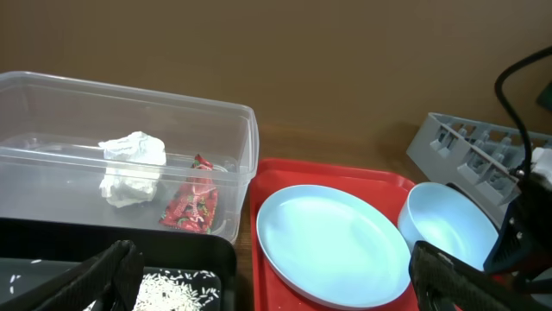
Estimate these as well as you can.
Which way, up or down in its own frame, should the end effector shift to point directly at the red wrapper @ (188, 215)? In the gripper's own frame, the vertical direction toward the red wrapper @ (188, 215) is down.
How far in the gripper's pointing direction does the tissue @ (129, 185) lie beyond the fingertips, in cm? It's 20.0 cm.
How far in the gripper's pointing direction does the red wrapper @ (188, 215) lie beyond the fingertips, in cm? It's 18.6 cm.
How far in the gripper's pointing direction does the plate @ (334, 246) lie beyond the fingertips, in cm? It's 18.7 cm.
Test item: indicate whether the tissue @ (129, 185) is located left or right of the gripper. Confirmed: left.
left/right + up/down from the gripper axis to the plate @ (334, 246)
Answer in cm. In the tool frame, pointing the fingers straight at the plate @ (334, 246) calls for a shift of 7.0 cm right and 17.7 cm down.
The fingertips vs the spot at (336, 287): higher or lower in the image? The fingertips are higher in the image.
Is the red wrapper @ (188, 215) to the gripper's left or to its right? It's left for the red wrapper @ (188, 215).
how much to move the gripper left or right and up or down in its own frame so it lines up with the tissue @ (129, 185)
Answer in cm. In gripper coordinates, pointing the fingers straight at the tissue @ (129, 185) calls for a shift of 16.8 cm left and 9.8 cm down.
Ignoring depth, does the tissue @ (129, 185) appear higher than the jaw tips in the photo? Yes.
